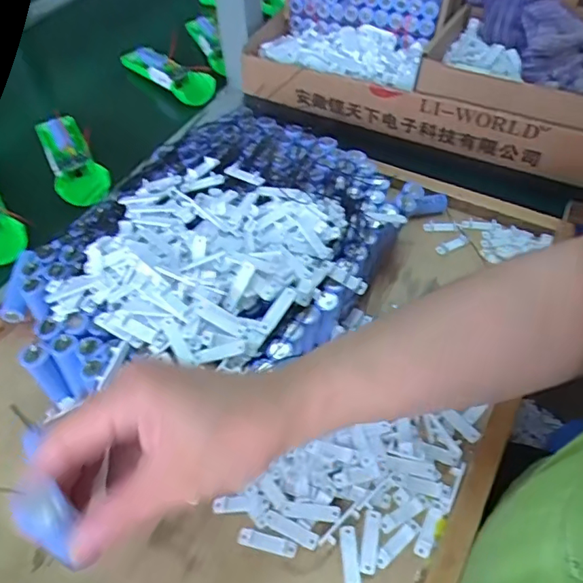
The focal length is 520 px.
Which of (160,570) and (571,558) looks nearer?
(571,558)

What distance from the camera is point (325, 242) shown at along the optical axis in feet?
1.306

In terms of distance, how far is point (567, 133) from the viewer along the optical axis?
505 mm

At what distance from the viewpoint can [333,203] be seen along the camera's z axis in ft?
1.424

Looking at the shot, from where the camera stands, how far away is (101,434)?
22.4 centimetres

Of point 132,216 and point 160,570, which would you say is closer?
point 160,570

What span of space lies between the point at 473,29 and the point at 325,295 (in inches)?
19.29

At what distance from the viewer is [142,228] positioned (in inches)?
16.69

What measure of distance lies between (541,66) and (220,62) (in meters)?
0.413

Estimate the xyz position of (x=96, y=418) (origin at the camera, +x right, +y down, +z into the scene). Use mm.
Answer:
(-84, 54, 225)

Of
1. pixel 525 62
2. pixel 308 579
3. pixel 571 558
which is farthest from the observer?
pixel 525 62

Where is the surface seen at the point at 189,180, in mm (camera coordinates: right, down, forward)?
(-89, -97, 458)

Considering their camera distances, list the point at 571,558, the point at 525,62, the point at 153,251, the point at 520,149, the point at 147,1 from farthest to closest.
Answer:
the point at 147,1 → the point at 525,62 → the point at 520,149 → the point at 153,251 → the point at 571,558

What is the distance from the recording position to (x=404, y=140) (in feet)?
1.956

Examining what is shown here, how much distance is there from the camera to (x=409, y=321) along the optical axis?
0.966ft

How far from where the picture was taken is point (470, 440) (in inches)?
14.80

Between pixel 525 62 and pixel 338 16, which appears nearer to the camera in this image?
pixel 525 62

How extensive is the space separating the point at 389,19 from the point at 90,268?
19.61 inches

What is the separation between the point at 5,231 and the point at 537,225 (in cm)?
52.7

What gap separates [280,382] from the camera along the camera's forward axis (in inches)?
10.34

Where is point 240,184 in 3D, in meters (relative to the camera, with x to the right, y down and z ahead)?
(-0.046, -0.095, 0.466)

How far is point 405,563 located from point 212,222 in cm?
27.7

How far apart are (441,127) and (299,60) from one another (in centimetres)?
19.6
